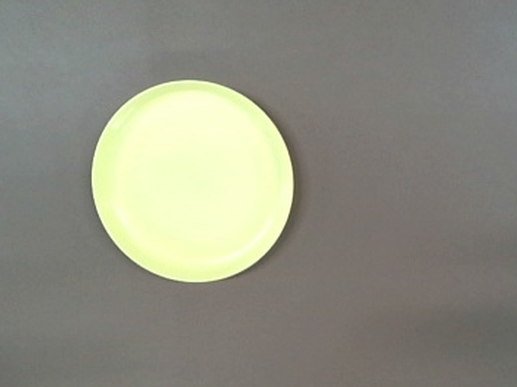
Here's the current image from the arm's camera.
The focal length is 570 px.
width across the yellow plate = 18.5 centimetres
